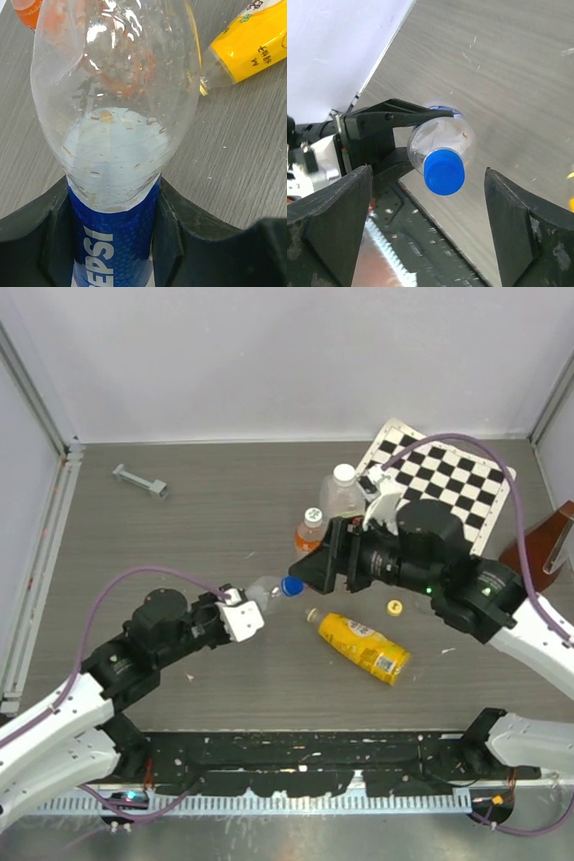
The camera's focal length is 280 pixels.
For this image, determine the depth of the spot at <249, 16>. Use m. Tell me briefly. Estimated at 0.265 m.
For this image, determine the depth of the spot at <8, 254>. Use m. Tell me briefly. Estimated at 0.046 m.
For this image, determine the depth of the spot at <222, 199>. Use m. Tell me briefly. Estimated at 0.282 m.
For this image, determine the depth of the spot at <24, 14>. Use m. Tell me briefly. Estimated at 0.212 m.
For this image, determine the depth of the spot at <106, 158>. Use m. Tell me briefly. Estimated at 0.080 m.
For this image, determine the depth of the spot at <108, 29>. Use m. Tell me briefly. Estimated at 0.073 m.
